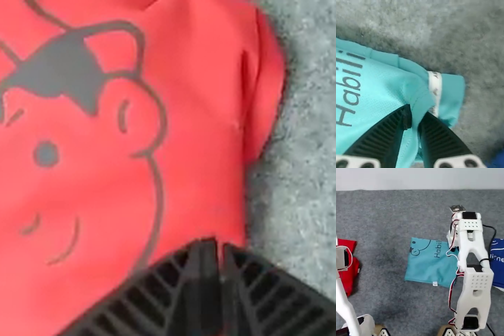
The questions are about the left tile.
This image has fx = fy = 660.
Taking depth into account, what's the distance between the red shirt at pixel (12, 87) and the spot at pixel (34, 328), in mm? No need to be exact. 80 mm
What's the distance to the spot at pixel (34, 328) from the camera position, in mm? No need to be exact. 230 mm
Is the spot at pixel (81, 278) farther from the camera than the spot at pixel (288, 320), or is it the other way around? the spot at pixel (81, 278)
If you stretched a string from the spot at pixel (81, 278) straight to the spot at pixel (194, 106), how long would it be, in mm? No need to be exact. 68 mm
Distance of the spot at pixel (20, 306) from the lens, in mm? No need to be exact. 228 mm
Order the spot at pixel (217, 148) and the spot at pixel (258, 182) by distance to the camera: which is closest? the spot at pixel (217, 148)
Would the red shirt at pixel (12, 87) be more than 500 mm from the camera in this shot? no
